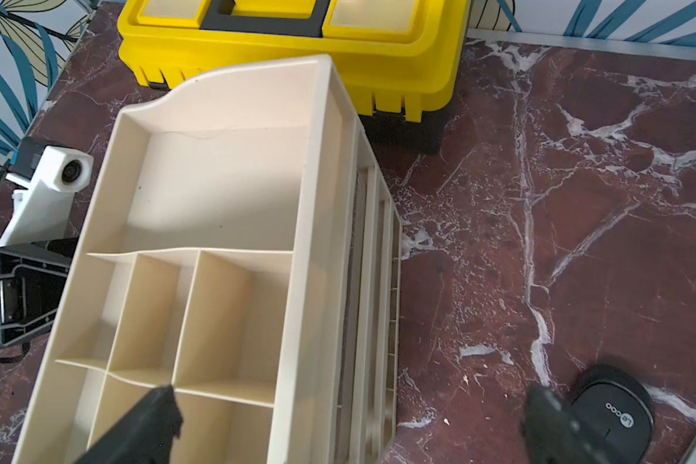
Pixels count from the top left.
- sideways offset the beige organiser at pixel (233,290) vs gripper
(Unit: metres)
= 0.061 to the left
- How far does the TCP still need to travel forward to reach the level of the beige organiser at pixel (233,290), in metres?
= 0.099
